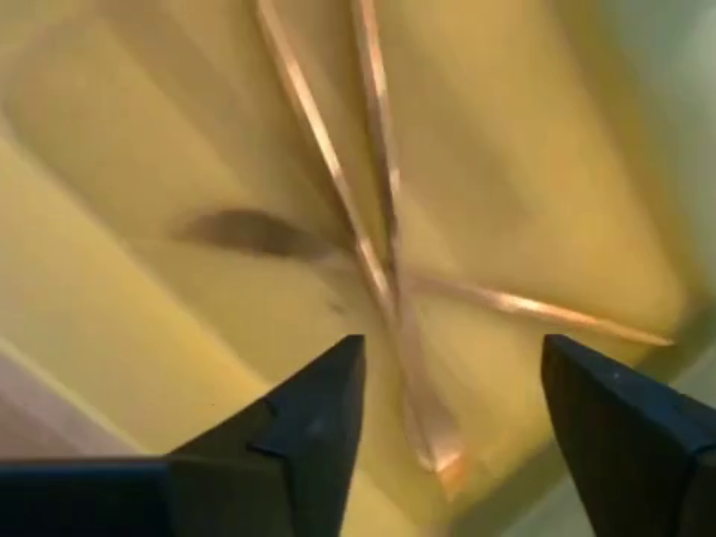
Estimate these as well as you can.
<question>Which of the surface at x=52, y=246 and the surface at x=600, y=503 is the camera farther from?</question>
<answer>surface at x=52, y=246</answer>
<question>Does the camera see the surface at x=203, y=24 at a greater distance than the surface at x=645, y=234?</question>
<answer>no</answer>
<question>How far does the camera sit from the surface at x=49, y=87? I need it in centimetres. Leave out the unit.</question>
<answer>14.7</answer>
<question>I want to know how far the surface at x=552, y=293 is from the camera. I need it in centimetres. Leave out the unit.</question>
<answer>19.5</answer>
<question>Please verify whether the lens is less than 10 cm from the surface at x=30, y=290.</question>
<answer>no</answer>
